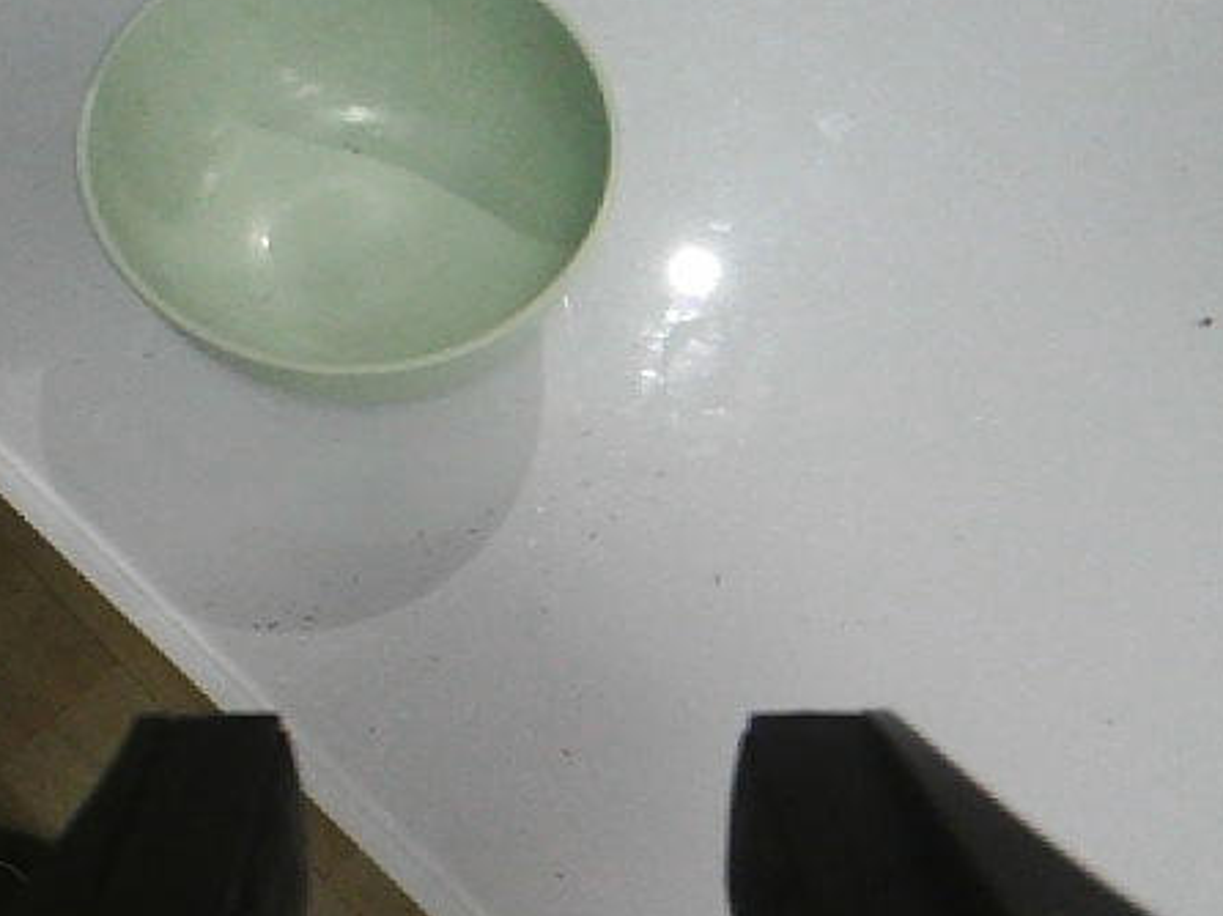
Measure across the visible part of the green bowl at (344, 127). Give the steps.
Actual size ≈ 12.9 cm
Opposite edges: (80, 154), (610, 154)
Apparent size = 610 - 80 = 530 px
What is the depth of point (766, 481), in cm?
36.9
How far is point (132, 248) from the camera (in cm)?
33.2
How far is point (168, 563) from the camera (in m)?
0.35
